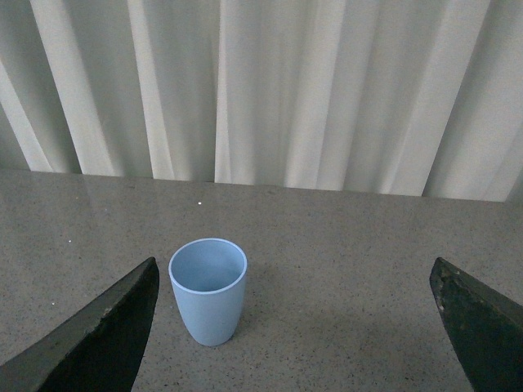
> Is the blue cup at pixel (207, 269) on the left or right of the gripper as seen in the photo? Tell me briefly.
Left, that's it.
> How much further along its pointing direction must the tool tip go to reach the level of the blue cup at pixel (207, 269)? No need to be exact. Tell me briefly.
Around 8 inches forward.
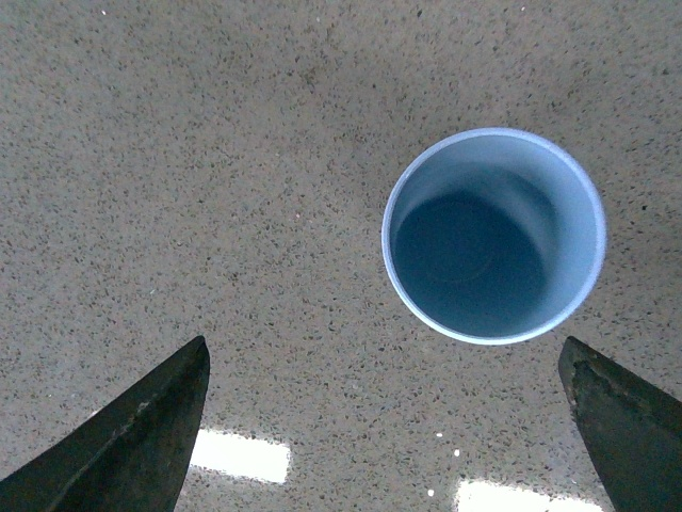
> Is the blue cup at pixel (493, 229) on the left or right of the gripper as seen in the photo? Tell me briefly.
Right, that's it.
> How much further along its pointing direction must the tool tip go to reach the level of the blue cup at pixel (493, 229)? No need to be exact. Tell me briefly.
Around 6 inches forward.
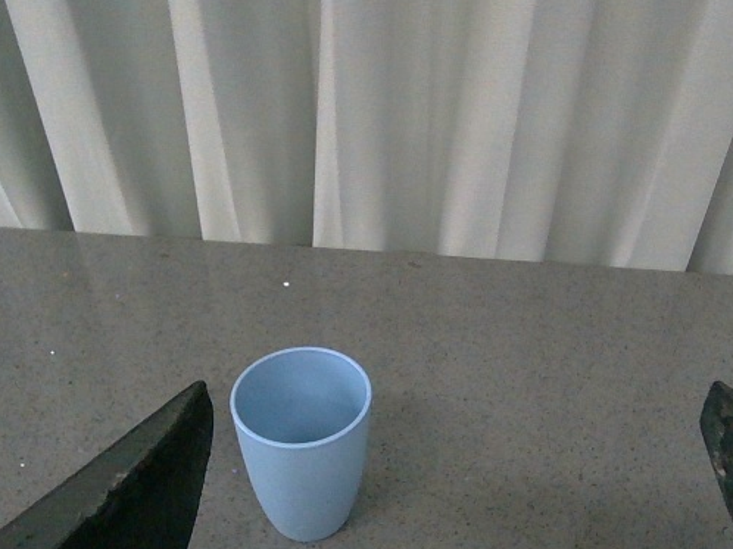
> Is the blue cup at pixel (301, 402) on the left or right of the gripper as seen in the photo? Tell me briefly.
Left, that's it.
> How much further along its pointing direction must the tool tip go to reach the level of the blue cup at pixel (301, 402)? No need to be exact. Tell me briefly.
Around 8 inches forward.
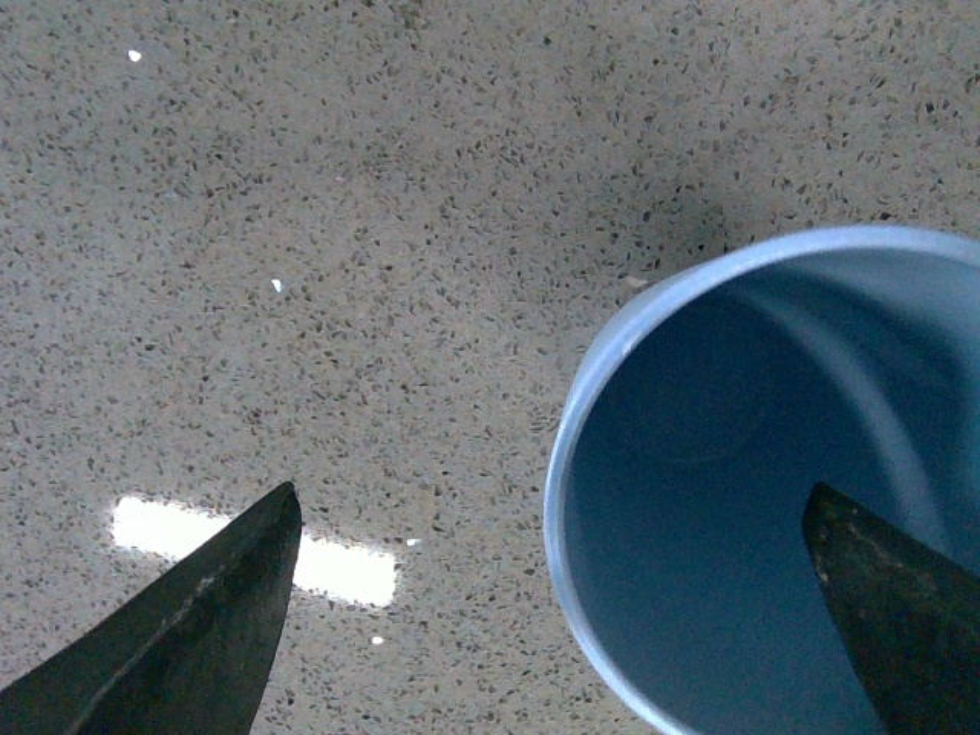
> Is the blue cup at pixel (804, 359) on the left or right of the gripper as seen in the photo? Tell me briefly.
Right, that's it.
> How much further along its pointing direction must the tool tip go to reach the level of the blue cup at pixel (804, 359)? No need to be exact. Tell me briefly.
Around 3 inches forward.
